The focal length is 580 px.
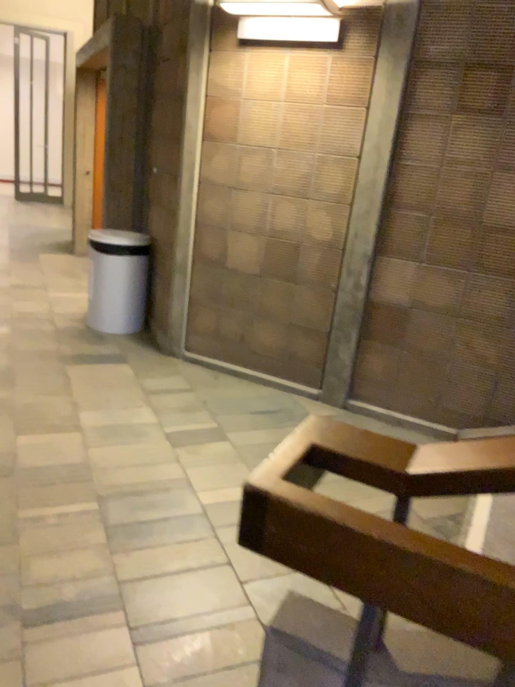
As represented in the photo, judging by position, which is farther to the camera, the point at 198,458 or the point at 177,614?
the point at 198,458

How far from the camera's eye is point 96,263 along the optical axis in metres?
4.25

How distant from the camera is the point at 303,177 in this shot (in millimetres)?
3336

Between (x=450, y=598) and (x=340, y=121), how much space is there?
2.86 meters

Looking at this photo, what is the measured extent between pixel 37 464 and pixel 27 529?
46cm

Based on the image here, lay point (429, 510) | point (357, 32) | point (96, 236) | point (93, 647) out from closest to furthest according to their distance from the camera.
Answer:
1. point (93, 647)
2. point (429, 510)
3. point (357, 32)
4. point (96, 236)

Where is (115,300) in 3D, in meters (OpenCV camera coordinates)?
(-1.05, -0.26, 4.29)

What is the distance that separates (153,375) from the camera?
3.66 meters

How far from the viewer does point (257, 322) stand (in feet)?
12.1

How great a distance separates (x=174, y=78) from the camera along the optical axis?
3975 mm

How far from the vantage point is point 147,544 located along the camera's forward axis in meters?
2.12

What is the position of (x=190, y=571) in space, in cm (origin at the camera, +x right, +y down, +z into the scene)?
(-23, 82, 201)

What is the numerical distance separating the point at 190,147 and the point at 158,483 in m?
2.11

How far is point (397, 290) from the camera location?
3230 millimetres

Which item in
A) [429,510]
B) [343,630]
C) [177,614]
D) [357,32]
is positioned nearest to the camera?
[343,630]

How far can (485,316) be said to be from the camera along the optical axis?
304 centimetres

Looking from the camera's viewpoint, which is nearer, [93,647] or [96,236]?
[93,647]

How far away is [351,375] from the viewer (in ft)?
11.3

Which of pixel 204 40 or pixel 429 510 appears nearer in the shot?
pixel 429 510

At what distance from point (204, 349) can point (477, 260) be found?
184cm

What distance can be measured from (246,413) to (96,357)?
47.9 inches

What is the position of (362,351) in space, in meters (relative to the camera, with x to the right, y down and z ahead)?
(0.62, 0.09, 3.40)

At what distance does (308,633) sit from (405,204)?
2446 mm
